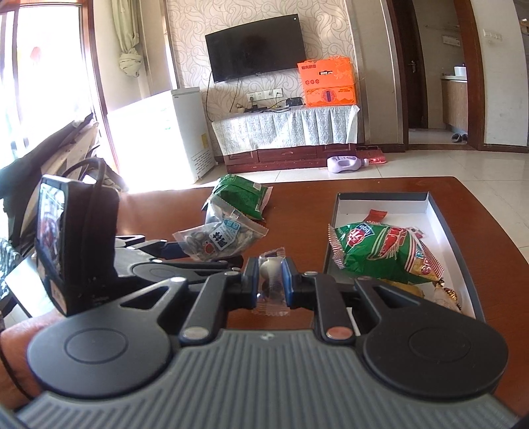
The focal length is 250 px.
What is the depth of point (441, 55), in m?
2.505
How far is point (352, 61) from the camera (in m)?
1.970
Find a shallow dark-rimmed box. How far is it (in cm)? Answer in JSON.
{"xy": [408, 209], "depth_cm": 39.7}
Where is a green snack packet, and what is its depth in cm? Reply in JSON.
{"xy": [247, 195], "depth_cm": 48.5}
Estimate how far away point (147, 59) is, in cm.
236.9
